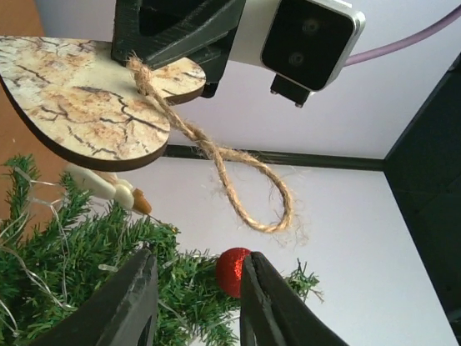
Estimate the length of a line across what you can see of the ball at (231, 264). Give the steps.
Actual size ≈ 4.3 cm
Opposite edges: (225, 291), (236, 248)
Size in pixels = √((236 - 225)² + (291 - 248)²) = 44 px
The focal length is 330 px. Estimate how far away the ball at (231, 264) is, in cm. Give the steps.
Distance from the camera = focal length × actual size / size in pixels = 330 × 4.3 / 44 = 32.2 cm
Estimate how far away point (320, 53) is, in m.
0.170
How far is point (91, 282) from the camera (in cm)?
32.8
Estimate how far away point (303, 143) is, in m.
0.981
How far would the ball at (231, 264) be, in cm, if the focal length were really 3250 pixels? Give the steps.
Distance from the camera = focal length × actual size / size in pixels = 3250 × 4.3 / 44 = 317.6 cm
